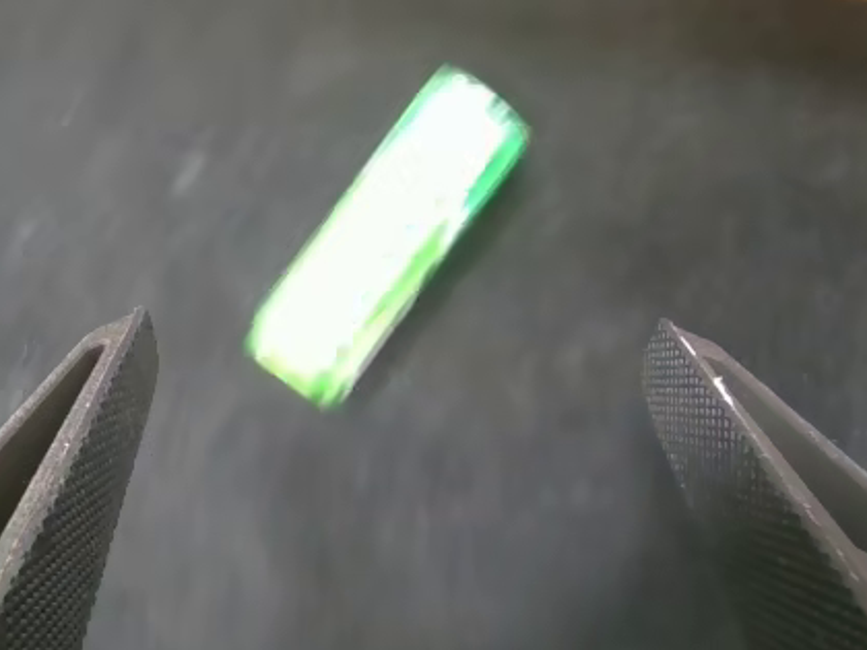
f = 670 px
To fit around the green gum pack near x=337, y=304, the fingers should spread 30 millimeters.
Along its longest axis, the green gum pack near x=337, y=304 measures 89 millimeters.
